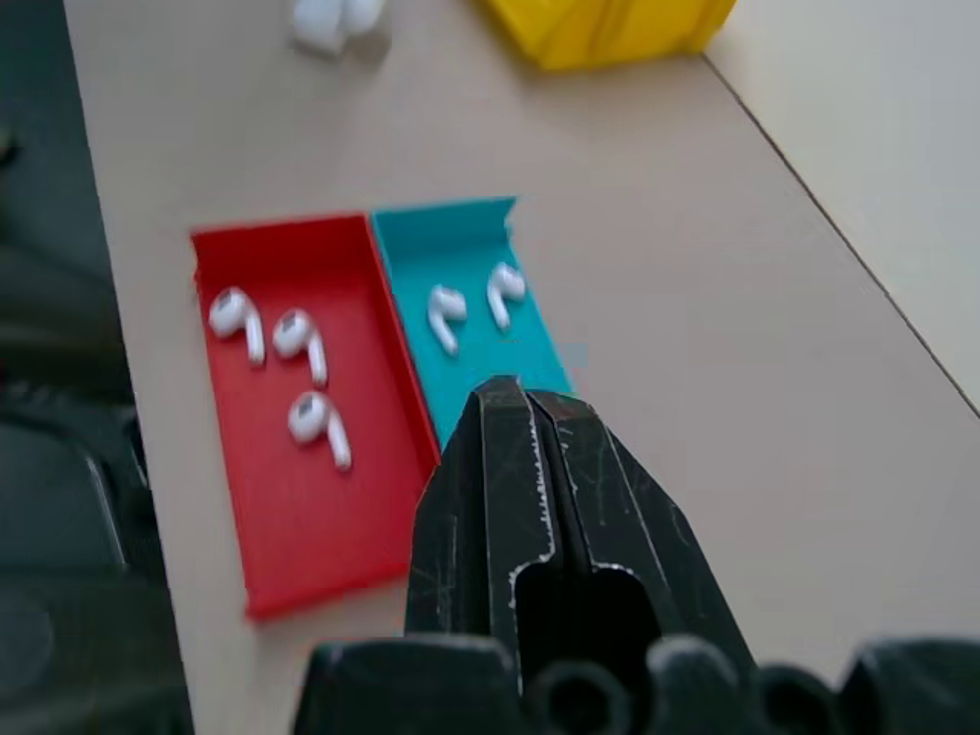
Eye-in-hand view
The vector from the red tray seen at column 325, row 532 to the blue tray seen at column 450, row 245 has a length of 0.146 metres.
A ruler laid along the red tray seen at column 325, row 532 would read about 0.146 metres.
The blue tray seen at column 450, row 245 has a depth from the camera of 0.292 metres.
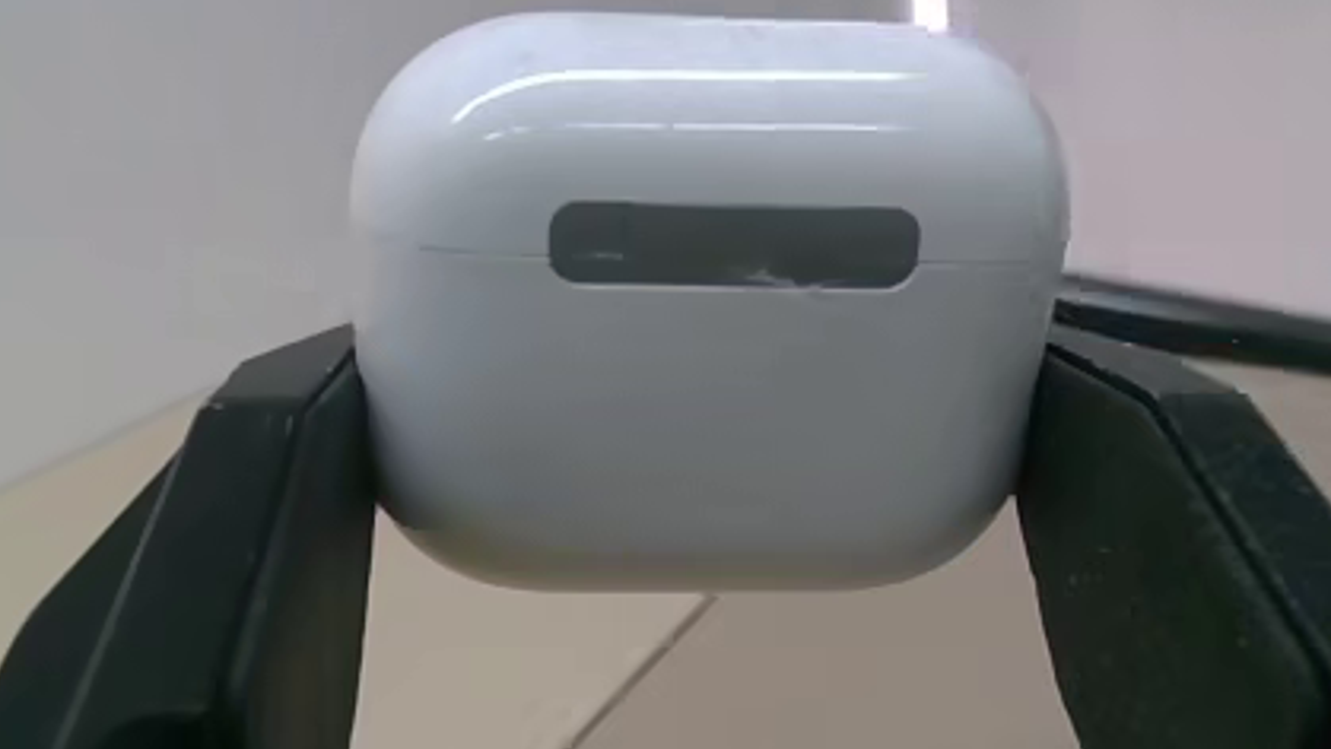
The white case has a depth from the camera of 0.084 metres.
